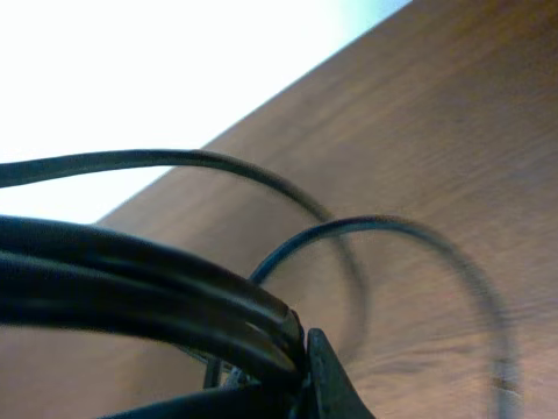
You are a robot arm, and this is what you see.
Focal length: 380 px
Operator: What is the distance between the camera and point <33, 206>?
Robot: about 66.0 cm
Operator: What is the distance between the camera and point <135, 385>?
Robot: about 51.3 cm
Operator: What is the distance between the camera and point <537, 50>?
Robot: about 37.9 cm
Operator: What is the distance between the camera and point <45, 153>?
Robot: about 57.1 cm
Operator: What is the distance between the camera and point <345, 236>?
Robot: about 42.2 cm
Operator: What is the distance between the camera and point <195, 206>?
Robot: about 57.9 cm
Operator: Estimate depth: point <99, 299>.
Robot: about 5.1 cm
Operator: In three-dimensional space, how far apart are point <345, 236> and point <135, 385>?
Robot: about 34.9 cm
